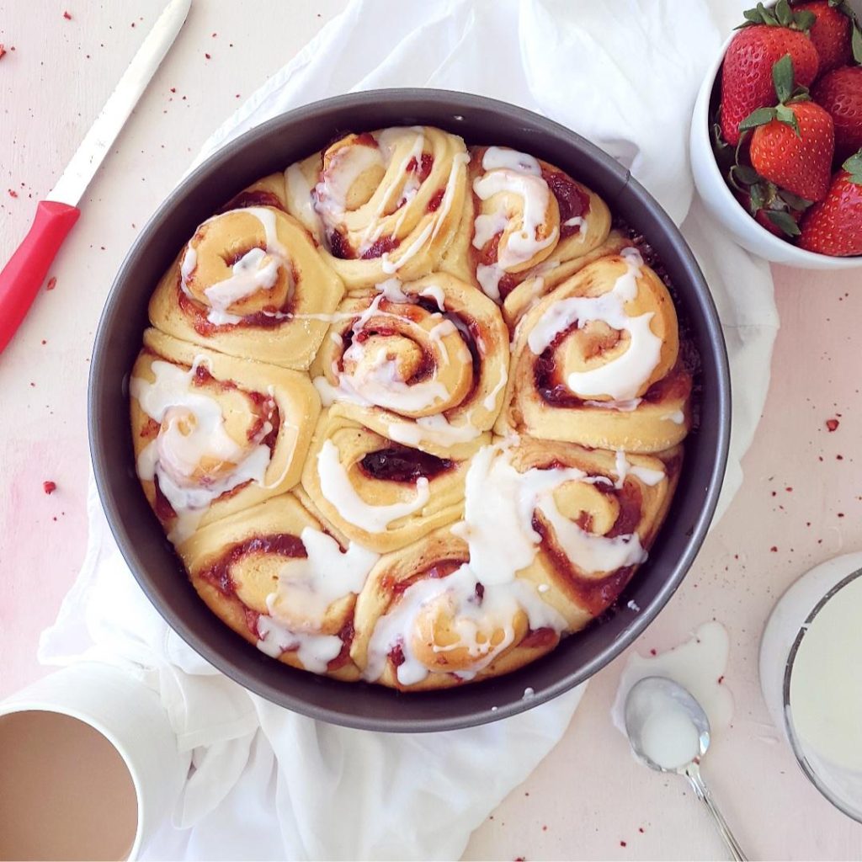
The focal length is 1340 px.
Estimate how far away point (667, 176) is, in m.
0.537
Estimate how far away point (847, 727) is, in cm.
55.9
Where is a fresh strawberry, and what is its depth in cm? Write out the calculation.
Pixel: (791, 138)
Opposite edges: (776, 64), (809, 200)
Apparent size = √((809 − 776)² + (200 − 64)²) = 140 px
True size ≈ 5.1 cm
Depth = focal length × true size / apparent size = 1340 × 5.1 / 140 = 48.8 cm
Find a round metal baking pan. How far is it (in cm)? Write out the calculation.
Pixel: (148, 529)
Opposite edges: (256, 129), (545, 697)
Apparent size = √((545 − 256)² + (697 − 129)²) = 637 px
True size ≈ 24.0 cm
Depth = focal length × true size / apparent size = 1340 × 24.0 / 637 = 50.5 cm
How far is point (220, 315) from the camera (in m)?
0.497
